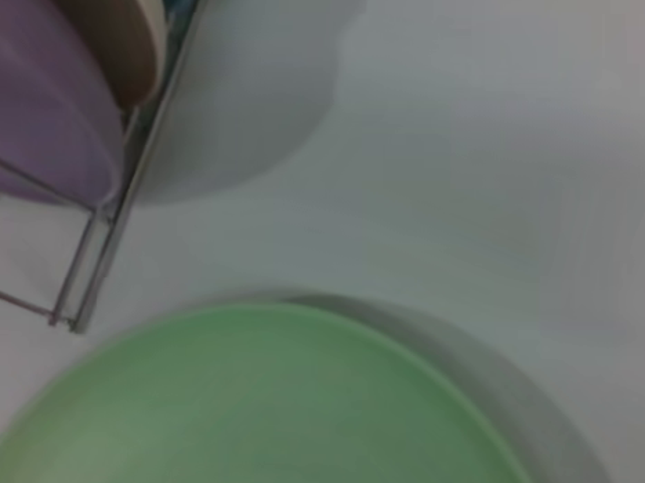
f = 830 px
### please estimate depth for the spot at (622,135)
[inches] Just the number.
9.0

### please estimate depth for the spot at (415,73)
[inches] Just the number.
10.5

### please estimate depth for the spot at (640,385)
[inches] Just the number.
8.1

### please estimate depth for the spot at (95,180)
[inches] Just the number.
10.3

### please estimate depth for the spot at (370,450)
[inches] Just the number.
8.9

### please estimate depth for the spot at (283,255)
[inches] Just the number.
10.3

